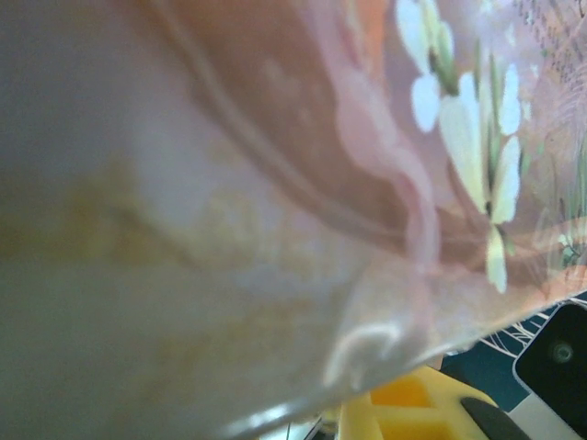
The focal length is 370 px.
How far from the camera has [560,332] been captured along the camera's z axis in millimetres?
146

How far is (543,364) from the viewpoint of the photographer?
0.479 feet

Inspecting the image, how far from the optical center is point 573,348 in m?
0.14

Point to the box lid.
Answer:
(275,184)

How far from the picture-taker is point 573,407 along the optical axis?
5.38 inches

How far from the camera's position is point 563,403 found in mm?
139
